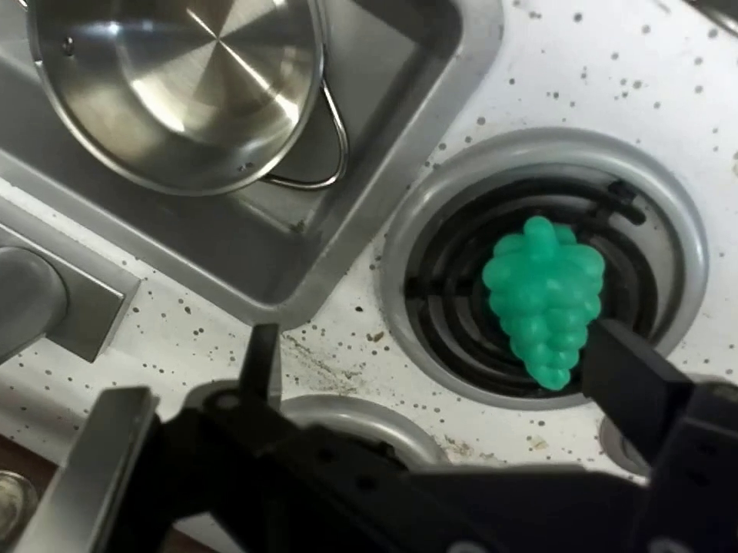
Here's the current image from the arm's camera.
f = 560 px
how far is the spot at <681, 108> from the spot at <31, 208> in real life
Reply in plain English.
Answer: The spot at <31, 208> and the spot at <681, 108> sit about 29 cm from each other.
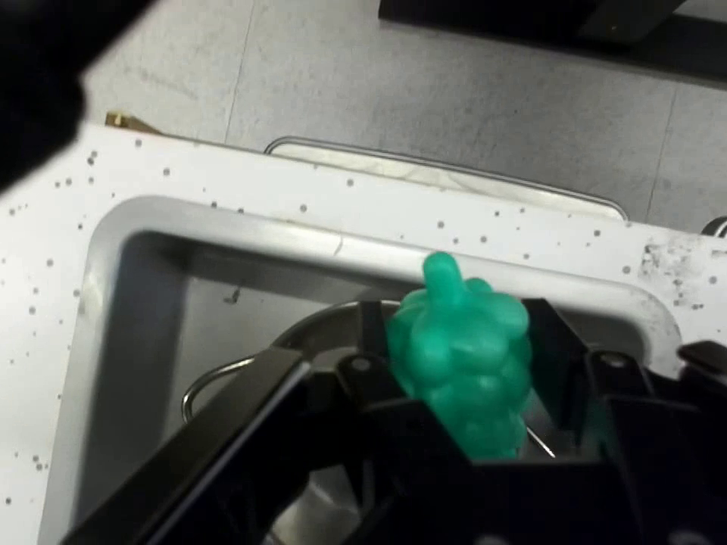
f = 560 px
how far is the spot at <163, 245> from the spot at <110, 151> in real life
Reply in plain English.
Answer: The spot at <110, 151> and the spot at <163, 245> sit about 5 cm from each other.
